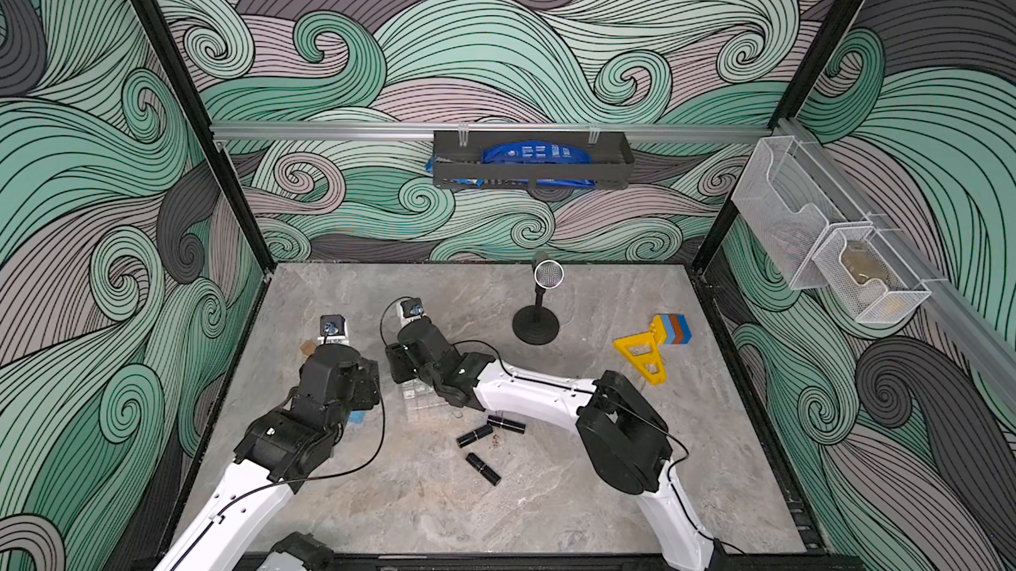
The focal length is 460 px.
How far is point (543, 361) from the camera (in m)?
1.045
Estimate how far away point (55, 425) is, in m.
0.626
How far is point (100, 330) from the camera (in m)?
0.701
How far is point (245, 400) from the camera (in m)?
0.973
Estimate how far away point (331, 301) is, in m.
1.155
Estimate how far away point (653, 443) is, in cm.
55.4
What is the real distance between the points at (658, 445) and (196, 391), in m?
0.895
